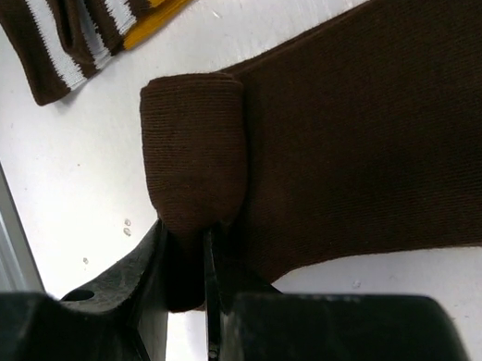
pointing line of jaws within 5 centimeters of the brown sock at pixel (339,144)
Return a boolean.
false

Relative to the TCP, is the mustard striped-cuff sock at pixel (69,15) off to the right? Return a boolean.
false

Looking down the gripper's axis, how far ahead of the tips is the mustard striped-cuff sock at pixel (69,15), in centimeters? Digits only.
6.0

How far ahead of the fingertips, in the direction they point, is the brown sock at pixel (339,144), in centimeters? Digits only.
0.8

